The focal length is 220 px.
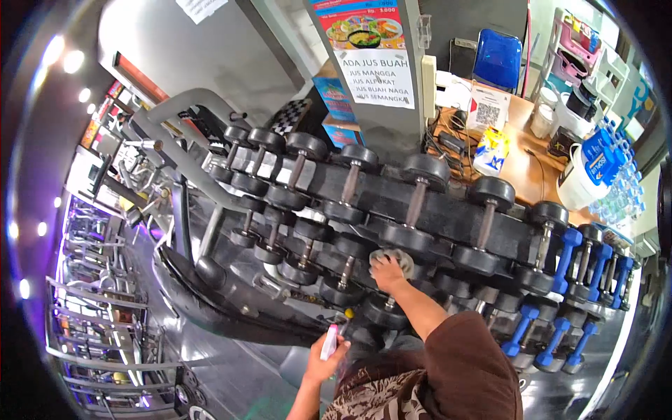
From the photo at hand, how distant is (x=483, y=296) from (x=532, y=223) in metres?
0.288

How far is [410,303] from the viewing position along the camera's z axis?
47.5cm

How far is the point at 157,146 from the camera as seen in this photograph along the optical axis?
1.891 feet

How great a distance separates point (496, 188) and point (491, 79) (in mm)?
1460

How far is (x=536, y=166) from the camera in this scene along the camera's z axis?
23.07 inches

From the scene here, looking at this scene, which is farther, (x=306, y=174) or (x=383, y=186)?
(x=306, y=174)

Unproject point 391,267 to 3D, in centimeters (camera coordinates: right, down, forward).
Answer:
(14.3, 17.5, 65.3)

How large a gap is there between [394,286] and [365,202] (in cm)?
27.7

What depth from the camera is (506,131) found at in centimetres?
65.9

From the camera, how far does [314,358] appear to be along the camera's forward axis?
395 millimetres

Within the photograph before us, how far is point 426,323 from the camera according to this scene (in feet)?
1.243

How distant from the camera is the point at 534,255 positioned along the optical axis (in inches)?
17.43

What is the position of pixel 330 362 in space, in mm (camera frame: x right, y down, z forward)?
(-33, 324, 385)

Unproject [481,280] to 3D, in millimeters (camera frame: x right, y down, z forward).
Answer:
(451, 227, 590)

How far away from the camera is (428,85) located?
0.572 meters

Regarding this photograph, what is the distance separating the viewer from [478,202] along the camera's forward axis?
1.808 feet

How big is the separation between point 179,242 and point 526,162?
2596 mm

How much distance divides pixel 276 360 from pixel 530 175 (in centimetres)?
204.6

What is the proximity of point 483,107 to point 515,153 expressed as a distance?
0.711 feet
